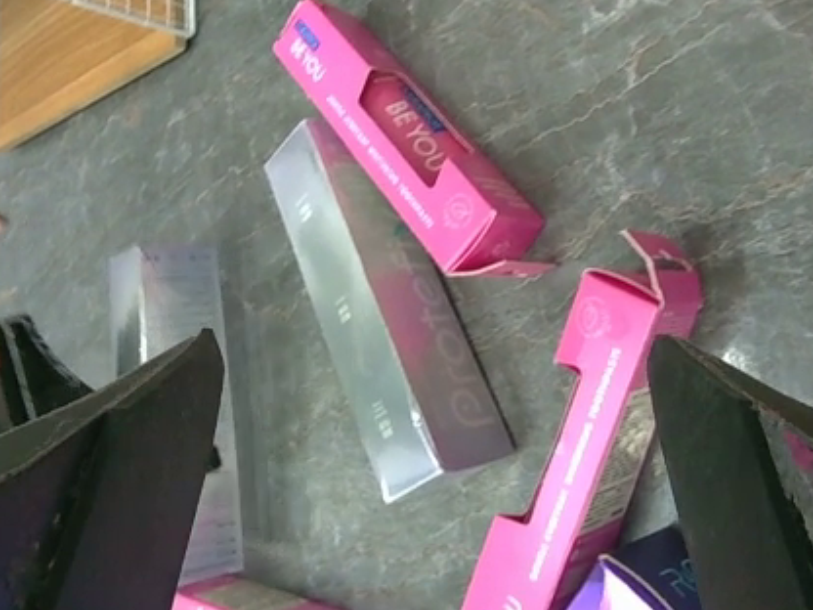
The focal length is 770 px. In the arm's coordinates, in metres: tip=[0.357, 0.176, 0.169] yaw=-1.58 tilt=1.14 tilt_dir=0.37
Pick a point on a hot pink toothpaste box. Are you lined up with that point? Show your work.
Hot pink toothpaste box: at (540, 554)
Going straight down, the gripper lands at: (719, 352)
Error right in the picture ≈ -0.052 m
Error up in the picture ≈ -0.067 m
Picture right, in the arm's axes = (cos(yaw), sin(yaw)) = (cos(-1.58), sin(-1.58)) = (-0.009, -1.000)
Picture up, in the arm's axes = (-sin(yaw), cos(yaw)) = (1.000, -0.009)
Move = error right × picture right + error up × picture up = -0.052 × (-0.009, -1.000) + (-0.067) × (1.000, -0.009) = (-0.067, 0.053) m
Goal = tip + move = (0.357, 0.176) + (-0.067, 0.053) = (0.290, 0.229) m
Length of the move = √((-0.067)² + 0.053²) = 0.085 m
Lined up (within 0.02 m)? 0.085 ≥ 0.02, so no
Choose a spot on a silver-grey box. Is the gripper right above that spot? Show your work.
Silver-grey box: at (163, 286)
Going straight down, the gripper lands at: (719, 352)
Error right in the picture ≈ -0.281 m
Error up in the picture ≈ 0.038 m
Picture right, in the arm's axes = (cos(yaw), sin(yaw)) = (cos(-1.58), sin(-1.58)) = (-0.009, -1.000)
Picture up, in the arm's axes = (-sin(yaw), cos(yaw)) = (1.000, -0.009)
Move = error right × picture right + error up × picture up = -0.281 × (-0.009, -1.000) + 0.038 × (1.000, -0.009) = (0.041, 0.281) m
Goal = tip + move = (0.357, 0.176) + (0.041, 0.281) = (0.398, 0.457) m
Length of the move = √(0.041² + 0.281²) = 0.284 m
Lined up (within 0.02 m)? 0.284 ≥ 0.02, so no
